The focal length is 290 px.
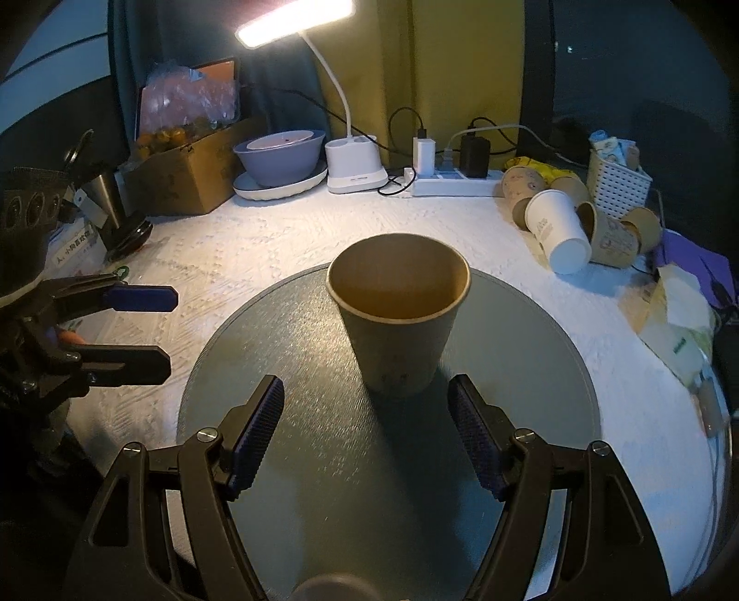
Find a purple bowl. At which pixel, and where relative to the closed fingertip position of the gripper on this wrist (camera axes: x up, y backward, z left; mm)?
(280, 155), offset (264, -254, 134)

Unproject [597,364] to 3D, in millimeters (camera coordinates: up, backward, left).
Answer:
(-51, -174, -191)

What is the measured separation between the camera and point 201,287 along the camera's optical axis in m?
0.280

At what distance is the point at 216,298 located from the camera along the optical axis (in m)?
0.266

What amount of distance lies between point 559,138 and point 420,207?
32.9cm

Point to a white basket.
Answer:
(619, 183)

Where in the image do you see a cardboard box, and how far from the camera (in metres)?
(185, 171), 0.355 metres

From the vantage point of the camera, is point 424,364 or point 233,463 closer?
point 233,463

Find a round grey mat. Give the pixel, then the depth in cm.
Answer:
[324, 463], 14.8 cm

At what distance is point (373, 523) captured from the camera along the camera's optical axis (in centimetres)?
11.9

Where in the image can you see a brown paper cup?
[398, 319]

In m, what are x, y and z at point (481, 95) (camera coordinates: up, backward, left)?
(0.329, -0.334, -0.183)

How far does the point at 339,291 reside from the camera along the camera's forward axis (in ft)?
0.488

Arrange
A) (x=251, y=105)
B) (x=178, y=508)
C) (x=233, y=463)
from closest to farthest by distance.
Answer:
(x=233, y=463) < (x=178, y=508) < (x=251, y=105)

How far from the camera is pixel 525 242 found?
1.001 feet

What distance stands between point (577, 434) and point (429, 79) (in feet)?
1.591

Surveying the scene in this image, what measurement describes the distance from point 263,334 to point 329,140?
402mm

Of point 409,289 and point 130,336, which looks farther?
point 130,336

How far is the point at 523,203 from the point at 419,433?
0.978ft

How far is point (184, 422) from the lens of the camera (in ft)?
0.544

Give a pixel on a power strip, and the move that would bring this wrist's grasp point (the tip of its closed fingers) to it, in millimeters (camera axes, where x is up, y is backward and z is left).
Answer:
(455,185), offset (218, -270, -137)

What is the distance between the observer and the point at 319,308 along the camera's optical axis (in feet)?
0.798

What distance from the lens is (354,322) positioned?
0.415 ft
